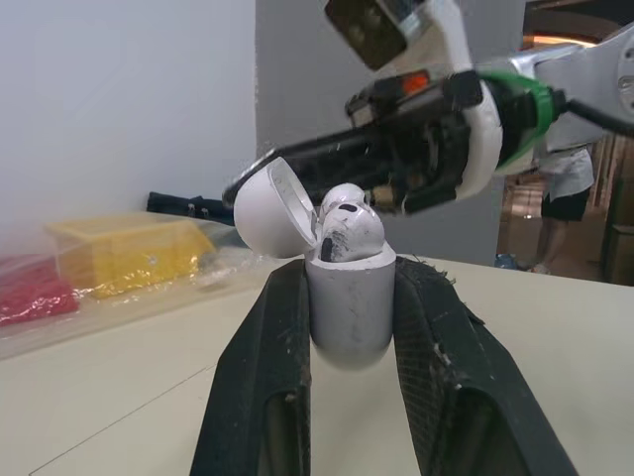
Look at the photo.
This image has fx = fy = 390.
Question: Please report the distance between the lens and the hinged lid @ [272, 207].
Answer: roughly 8.6cm

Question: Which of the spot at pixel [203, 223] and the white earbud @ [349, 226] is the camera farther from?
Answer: the spot at pixel [203, 223]

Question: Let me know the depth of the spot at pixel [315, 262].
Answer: roughly 8.5cm

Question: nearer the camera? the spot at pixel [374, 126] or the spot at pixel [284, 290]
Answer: the spot at pixel [284, 290]

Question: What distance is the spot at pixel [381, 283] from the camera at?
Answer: roughly 8.2cm

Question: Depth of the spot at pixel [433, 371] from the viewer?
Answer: roughly 6.3cm

